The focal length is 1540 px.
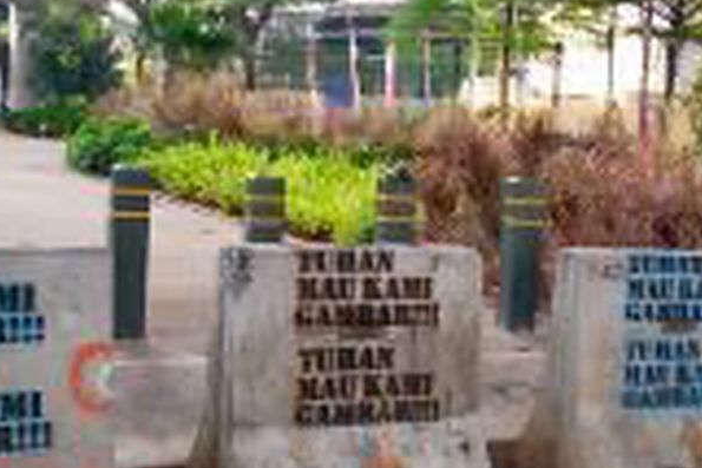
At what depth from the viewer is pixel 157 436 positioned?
24.5 ft

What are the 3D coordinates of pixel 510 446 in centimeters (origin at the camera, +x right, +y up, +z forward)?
(81, -107, 779)

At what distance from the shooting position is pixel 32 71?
46.1 m

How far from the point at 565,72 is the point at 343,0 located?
959cm

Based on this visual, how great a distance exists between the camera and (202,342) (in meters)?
10.2

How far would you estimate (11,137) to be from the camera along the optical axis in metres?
40.7

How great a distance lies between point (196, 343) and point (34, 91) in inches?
1461

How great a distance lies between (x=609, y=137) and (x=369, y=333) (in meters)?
7.98

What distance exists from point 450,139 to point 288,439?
8545mm

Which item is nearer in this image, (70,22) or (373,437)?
(373,437)

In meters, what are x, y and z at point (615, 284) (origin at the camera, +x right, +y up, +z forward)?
(1.23, -0.24, 7.16)

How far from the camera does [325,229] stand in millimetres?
16222

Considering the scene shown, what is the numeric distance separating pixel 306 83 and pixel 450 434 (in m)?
42.5

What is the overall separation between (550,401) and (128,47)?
44908 mm

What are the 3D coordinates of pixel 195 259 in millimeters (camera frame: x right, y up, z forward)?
(-1488, -249, 14893)

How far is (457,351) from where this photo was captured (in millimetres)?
6889

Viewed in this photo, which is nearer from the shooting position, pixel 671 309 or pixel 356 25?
pixel 671 309

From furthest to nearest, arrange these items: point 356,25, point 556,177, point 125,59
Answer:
point 356,25 → point 125,59 → point 556,177

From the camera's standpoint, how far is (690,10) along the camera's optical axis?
83.1 feet

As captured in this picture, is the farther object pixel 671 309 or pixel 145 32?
pixel 145 32

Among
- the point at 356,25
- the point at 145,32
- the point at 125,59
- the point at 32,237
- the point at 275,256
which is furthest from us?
the point at 356,25

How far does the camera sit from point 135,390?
8400 mm

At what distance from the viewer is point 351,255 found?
6.67 meters
